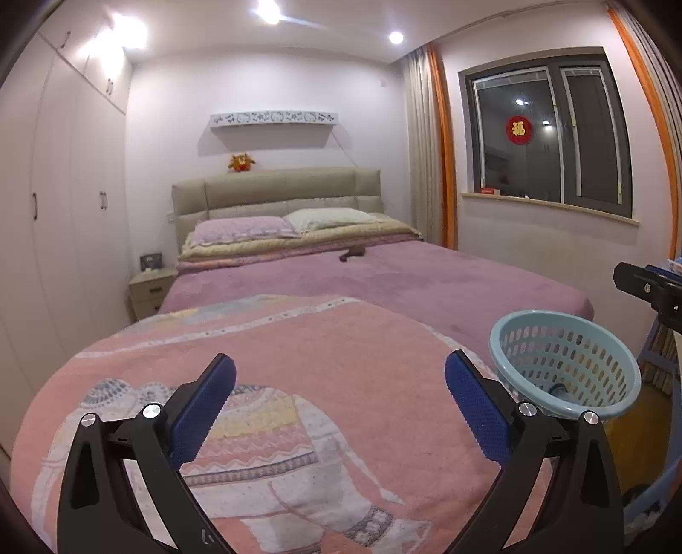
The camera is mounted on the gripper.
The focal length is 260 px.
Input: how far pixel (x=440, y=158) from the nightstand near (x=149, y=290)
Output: around 2712 millimeters
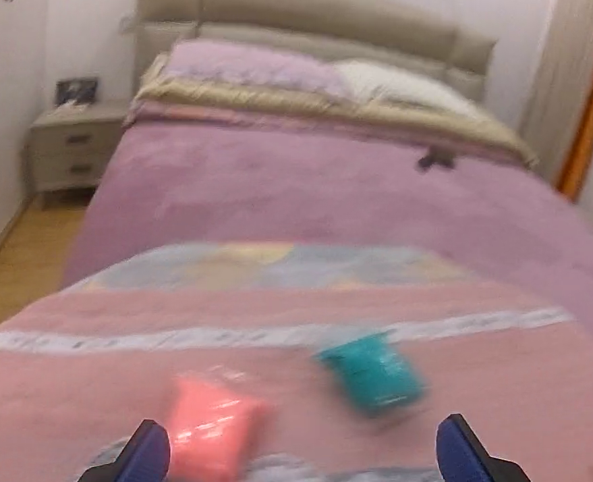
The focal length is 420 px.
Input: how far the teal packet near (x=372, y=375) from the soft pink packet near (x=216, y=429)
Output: around 90 millimeters
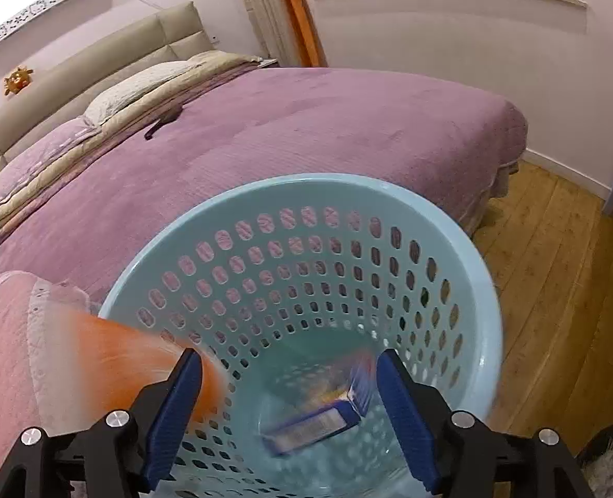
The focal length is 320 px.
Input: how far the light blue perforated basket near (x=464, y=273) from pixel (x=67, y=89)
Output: around 2198 millimeters
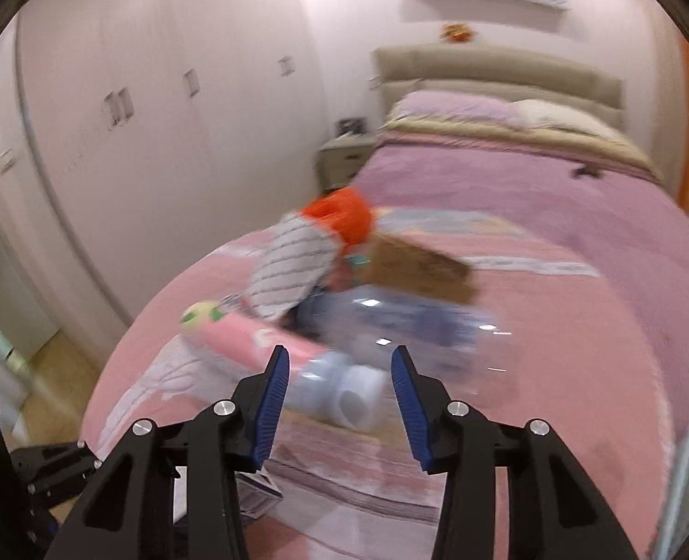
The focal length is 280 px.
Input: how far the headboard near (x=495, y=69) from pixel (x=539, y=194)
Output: around 1238 millimeters
